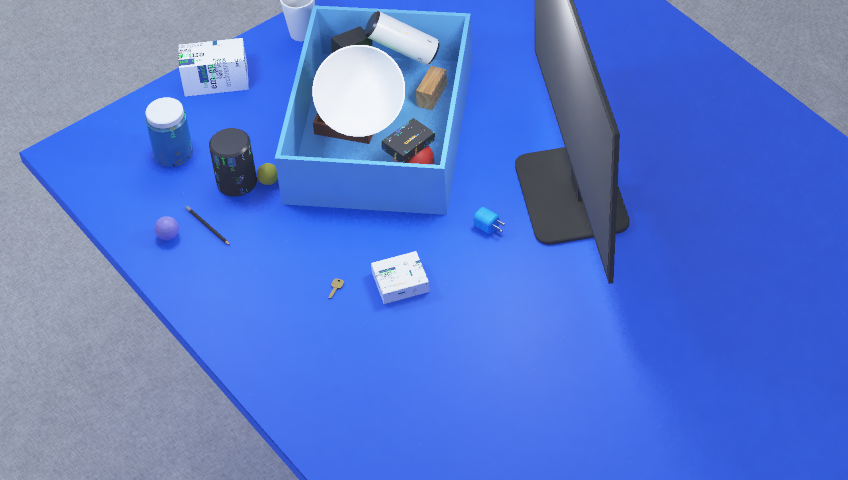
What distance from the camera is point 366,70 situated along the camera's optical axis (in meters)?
3.342

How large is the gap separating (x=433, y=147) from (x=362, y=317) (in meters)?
0.411

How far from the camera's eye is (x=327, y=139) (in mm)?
3411

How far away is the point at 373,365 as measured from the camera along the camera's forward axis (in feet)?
10.058

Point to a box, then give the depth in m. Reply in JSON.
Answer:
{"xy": [400, 277], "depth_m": 3.152}

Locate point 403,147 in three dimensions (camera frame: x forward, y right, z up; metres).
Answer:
(3.253, -0.036, 0.164)

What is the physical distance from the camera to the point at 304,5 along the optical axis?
358.9cm

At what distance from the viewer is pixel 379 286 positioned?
314.6cm

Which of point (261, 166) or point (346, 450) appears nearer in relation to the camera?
point (346, 450)

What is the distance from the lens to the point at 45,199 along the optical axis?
460.6cm

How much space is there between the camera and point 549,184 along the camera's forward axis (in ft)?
10.827

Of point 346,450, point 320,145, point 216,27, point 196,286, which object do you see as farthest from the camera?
point 216,27

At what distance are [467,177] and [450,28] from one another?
1.040 ft

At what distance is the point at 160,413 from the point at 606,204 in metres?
1.571

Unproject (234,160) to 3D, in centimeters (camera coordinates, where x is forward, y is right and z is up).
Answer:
(325.7, -33.6, 14.1)

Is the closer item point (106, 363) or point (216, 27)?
point (106, 363)

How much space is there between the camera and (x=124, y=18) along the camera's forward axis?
16.521ft

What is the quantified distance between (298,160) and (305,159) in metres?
0.013
